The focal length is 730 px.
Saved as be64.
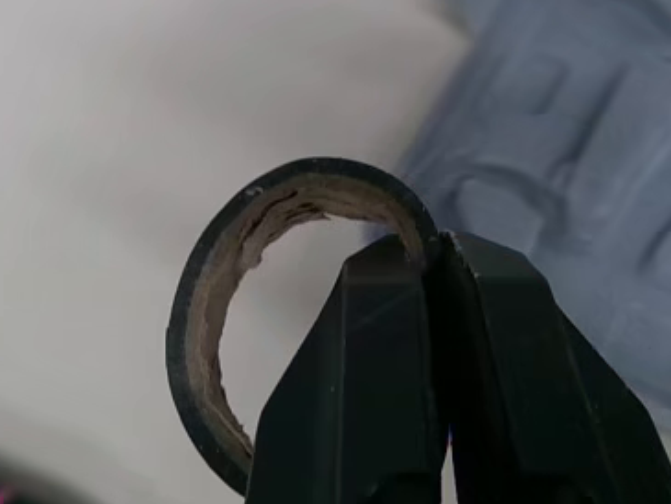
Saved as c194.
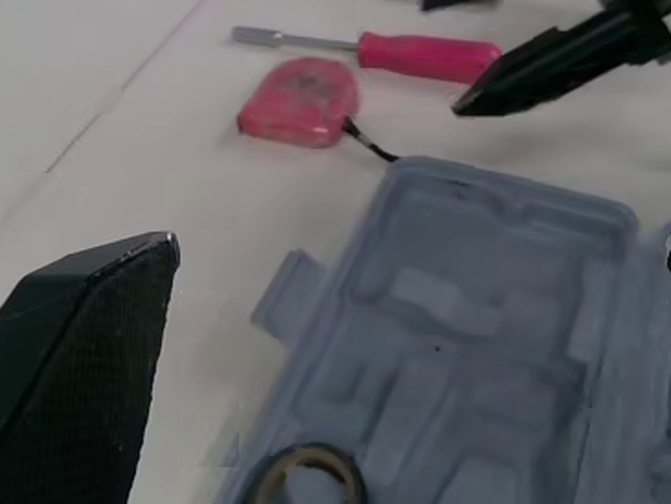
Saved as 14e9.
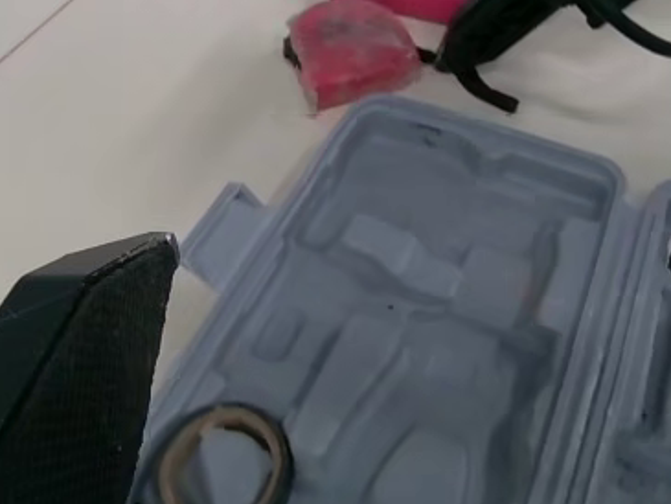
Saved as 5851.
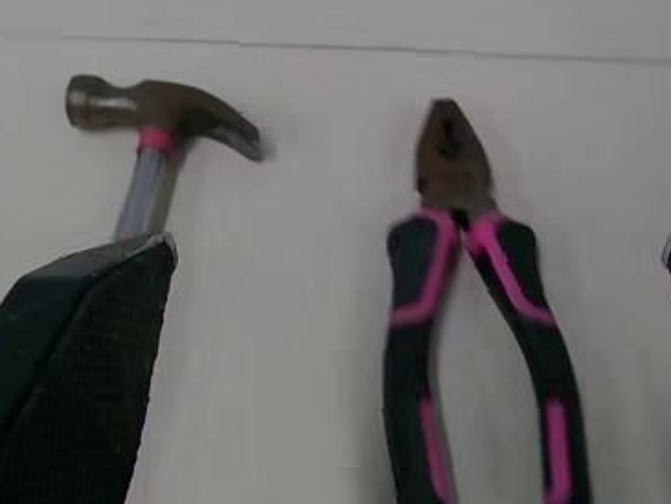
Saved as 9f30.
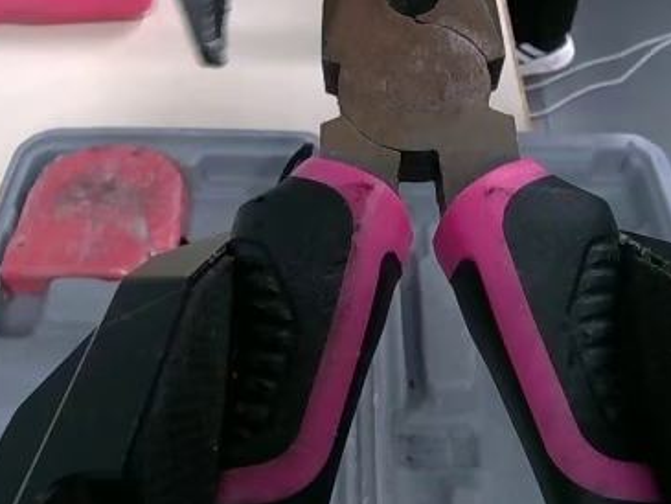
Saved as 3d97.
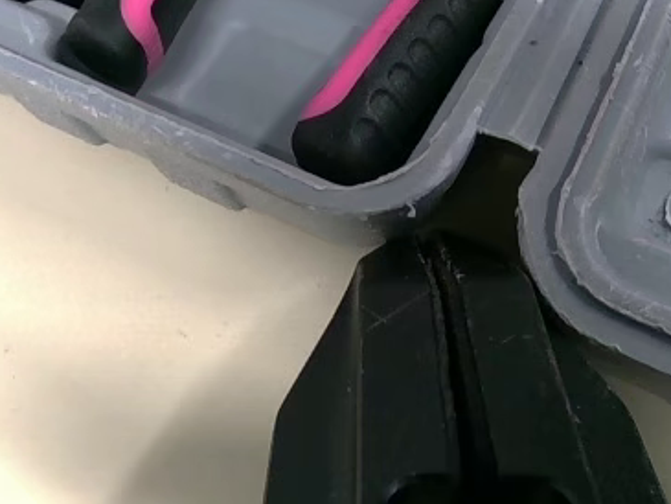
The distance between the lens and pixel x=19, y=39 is 4.1 inches.
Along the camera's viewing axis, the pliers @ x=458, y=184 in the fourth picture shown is 9.9 inches out.
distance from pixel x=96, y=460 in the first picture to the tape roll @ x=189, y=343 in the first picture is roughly 5.0 inches
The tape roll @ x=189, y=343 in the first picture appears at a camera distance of 3.5 inches.
